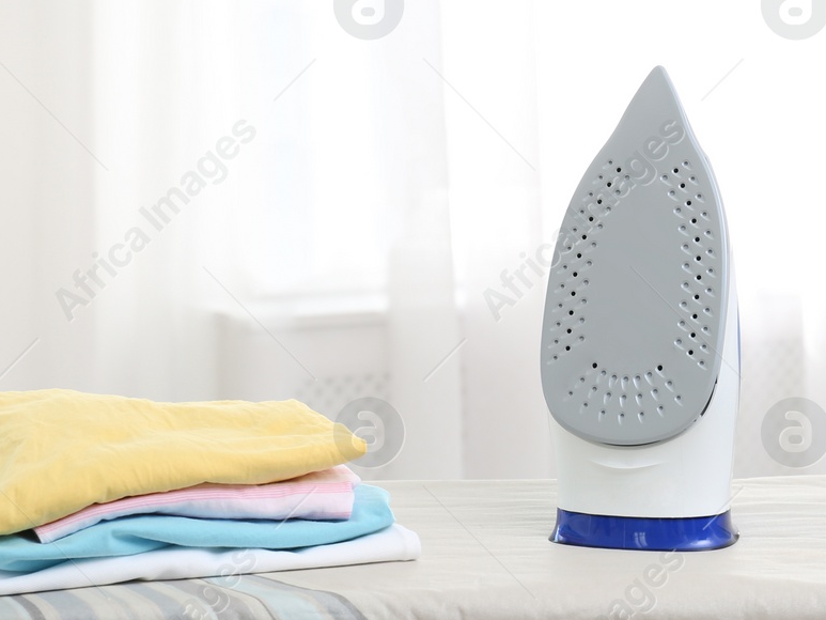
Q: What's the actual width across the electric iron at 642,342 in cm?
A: 12cm.
